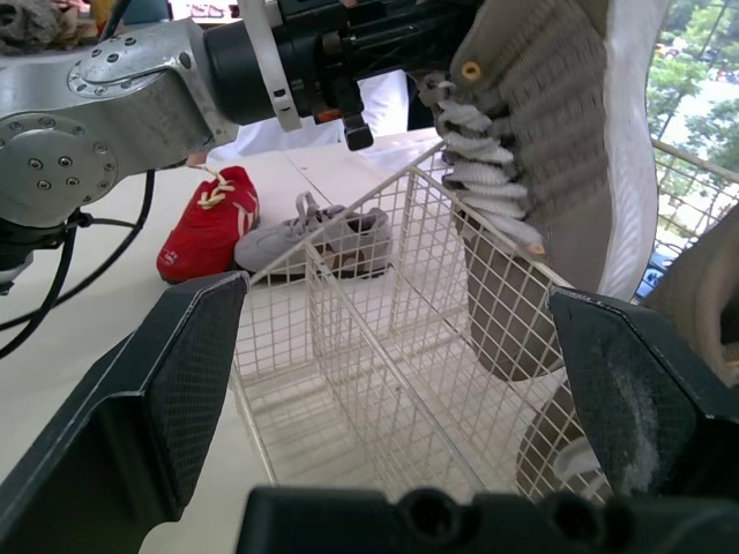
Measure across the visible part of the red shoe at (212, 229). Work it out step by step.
Real size ≈ 6.1 cm
Endpoints: (184, 212), (234, 243)
Size in pixels = √((234 − 184)² + (243 − 212)²) = 59 px
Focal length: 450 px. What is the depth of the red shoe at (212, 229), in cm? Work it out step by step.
Depth = focal length × real size / size in pixels = 450 × 6.1 / 59 = 46.5 cm
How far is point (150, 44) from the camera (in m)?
0.190
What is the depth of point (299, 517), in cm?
4.6
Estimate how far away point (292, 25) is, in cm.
18.5
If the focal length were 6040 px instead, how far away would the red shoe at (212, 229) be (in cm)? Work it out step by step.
Depth = focal length × real size / size in pixels = 6040 × 6.1 / 59 = 624.5 cm
